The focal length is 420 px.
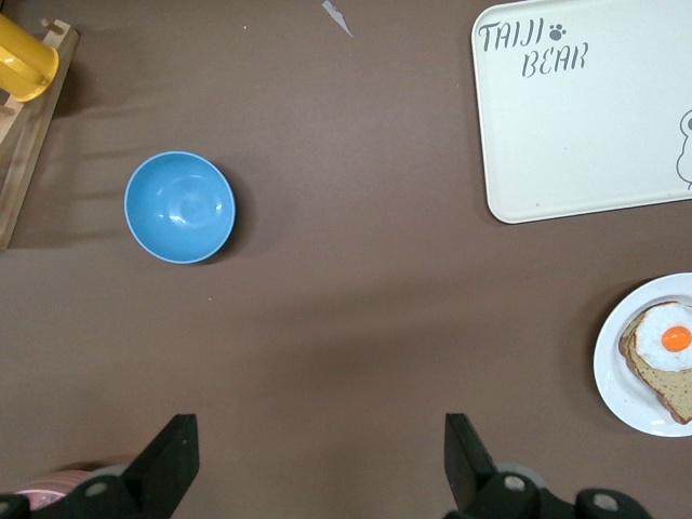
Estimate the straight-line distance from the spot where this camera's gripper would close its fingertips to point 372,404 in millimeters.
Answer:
444

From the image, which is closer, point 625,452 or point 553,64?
point 553,64

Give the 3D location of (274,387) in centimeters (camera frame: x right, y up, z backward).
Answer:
(-10.5, -17.3, -58.6)

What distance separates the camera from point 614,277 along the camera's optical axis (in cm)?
55.2

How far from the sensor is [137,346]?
1.913 feet

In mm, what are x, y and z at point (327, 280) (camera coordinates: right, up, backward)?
(-30, -22, -563)

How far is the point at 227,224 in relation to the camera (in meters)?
0.536

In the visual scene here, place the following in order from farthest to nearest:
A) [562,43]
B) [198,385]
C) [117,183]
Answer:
[198,385] > [117,183] > [562,43]

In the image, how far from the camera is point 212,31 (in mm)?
523

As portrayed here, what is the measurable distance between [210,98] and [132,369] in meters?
0.386

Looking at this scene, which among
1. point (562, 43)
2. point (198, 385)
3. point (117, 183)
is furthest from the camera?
point (198, 385)

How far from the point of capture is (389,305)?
56.5 centimetres

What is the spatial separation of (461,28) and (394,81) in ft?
0.338

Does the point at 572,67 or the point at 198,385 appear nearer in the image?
the point at 572,67

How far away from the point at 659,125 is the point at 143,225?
0.667 m

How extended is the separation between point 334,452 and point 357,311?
0.210m

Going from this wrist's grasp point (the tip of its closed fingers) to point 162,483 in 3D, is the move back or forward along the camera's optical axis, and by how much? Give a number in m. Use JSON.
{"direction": "back", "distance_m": 0.041}

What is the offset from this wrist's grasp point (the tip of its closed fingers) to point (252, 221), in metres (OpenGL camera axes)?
(-0.118, 0.119, -0.390)

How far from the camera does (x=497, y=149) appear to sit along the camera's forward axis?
0.532m

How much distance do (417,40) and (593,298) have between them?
0.406 meters

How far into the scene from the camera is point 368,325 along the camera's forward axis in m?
0.570

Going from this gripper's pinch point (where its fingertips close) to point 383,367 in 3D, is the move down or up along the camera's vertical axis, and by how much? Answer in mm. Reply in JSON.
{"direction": "down", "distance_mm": 79}

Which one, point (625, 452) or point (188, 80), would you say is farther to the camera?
point (625, 452)

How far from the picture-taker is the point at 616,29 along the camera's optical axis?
0.508 m

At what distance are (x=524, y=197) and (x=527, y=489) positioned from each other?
19.46 inches

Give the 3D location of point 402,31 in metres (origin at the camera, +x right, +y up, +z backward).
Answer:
(0.066, 0.288, -0.517)

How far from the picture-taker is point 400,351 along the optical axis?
0.574 m
